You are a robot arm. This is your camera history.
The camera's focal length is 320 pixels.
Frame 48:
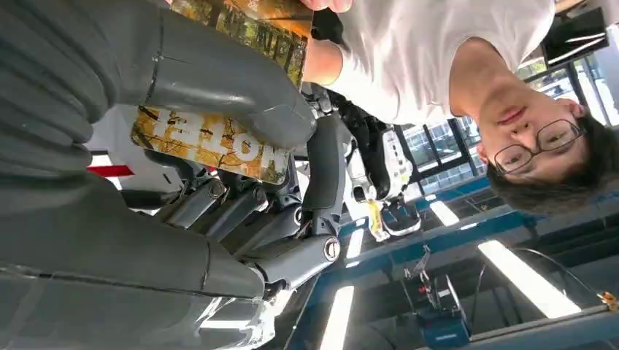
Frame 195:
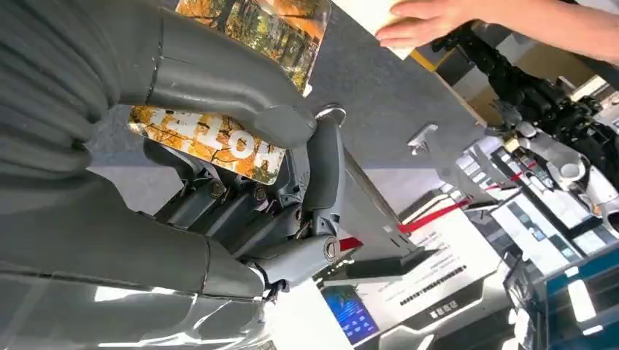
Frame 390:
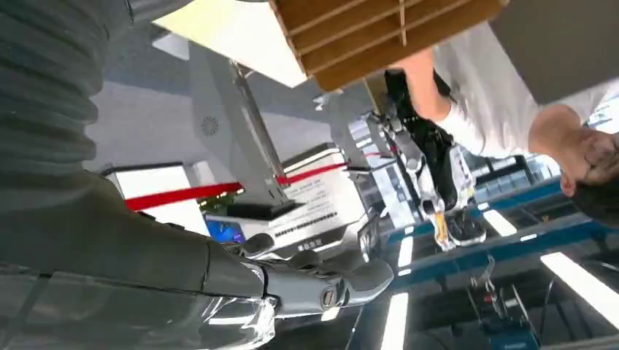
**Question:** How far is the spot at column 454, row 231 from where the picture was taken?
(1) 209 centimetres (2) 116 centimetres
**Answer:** (1) 209 centimetres

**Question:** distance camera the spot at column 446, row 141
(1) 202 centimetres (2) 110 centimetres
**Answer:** (1) 202 centimetres

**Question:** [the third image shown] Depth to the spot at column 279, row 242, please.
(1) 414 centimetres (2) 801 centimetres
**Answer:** (2) 801 centimetres

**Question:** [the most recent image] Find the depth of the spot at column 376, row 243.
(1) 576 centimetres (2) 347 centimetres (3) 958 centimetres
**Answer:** (1) 576 centimetres

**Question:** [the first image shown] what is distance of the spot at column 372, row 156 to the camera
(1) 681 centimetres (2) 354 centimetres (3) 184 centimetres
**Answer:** (3) 184 centimetres

